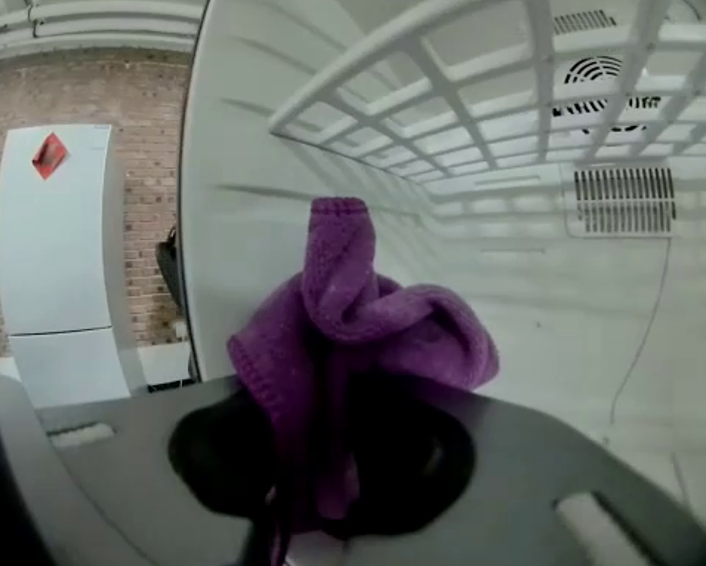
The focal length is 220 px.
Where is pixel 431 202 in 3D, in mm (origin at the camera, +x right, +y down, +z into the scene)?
(76, -75, 201)

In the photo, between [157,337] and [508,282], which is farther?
[157,337]

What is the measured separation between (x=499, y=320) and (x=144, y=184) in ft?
5.18

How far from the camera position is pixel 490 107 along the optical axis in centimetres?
7.0

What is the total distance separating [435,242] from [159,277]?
1.43 m

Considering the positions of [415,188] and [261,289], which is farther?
[415,188]

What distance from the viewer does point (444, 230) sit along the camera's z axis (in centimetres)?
20.1

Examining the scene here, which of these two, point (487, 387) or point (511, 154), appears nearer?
point (511, 154)

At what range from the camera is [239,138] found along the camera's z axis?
0.243ft

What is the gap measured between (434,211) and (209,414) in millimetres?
219

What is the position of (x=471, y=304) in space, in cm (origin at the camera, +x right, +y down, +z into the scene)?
(10.8, 2.1, 19.5)

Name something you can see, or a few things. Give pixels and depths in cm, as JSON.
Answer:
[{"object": "crumpled purple knitted cloth", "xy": [366, 320], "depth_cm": 8.1}]

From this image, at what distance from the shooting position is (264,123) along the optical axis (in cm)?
8.0

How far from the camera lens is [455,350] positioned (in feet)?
0.32

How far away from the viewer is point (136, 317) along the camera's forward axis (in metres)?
0.93

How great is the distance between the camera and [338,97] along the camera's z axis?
2.59 inches

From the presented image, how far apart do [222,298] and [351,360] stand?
0.06m

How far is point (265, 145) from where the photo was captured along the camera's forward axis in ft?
0.27
